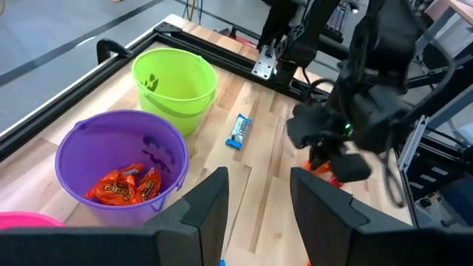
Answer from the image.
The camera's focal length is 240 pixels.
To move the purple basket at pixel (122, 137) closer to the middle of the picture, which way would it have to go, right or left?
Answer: right
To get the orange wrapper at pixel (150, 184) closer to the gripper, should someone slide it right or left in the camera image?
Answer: right
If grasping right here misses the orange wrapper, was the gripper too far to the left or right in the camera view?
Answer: right
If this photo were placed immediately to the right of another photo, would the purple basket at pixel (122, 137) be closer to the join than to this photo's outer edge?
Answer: yes
